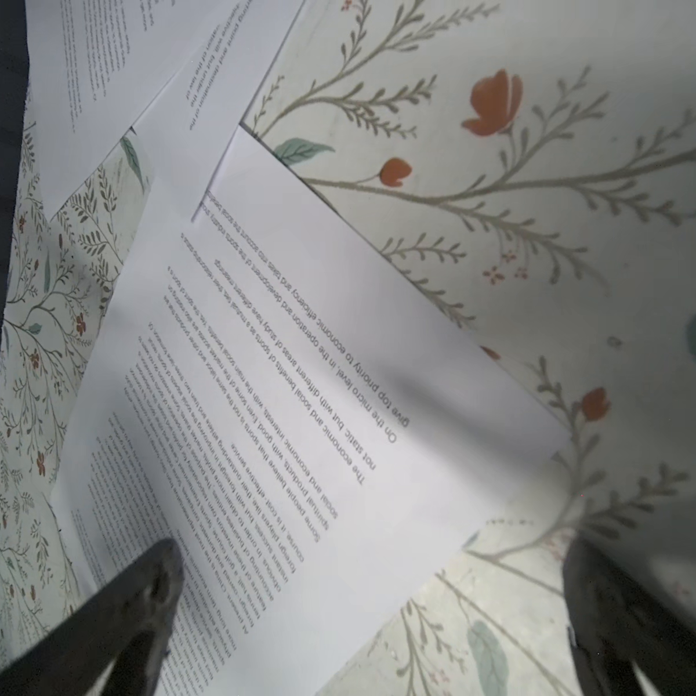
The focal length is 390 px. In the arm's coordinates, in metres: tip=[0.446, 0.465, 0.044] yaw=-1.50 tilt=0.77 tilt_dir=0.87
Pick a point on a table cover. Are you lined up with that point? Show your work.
Table cover: pixel (620, 150)
Spot straight below the gripper: (425, 521)
Offset right in the picture ≈ 0.053 m
Offset up in the picture ≈ 0.091 m
Picture right, in the arm's axes = (cos(yaw), sin(yaw)) = (cos(-1.50), sin(-1.50)) = (0.071, -0.997)
Picture up, in the arm's axes = (-sin(yaw), cos(yaw)) = (0.997, 0.071)
Move = offset right · picture right + offset up · picture up = 0.053 · (0.071, -0.997) + 0.091 · (0.997, 0.071) = (0.094, -0.046) m
Goal = tip + move = (0.446, 0.465) + (0.094, -0.046) = (0.540, 0.419) m
Length of the move = √(0.094² + (-0.046)²) = 0.105 m
Lined up (within 0.02 m)? 0.105 ≥ 0.02, so no
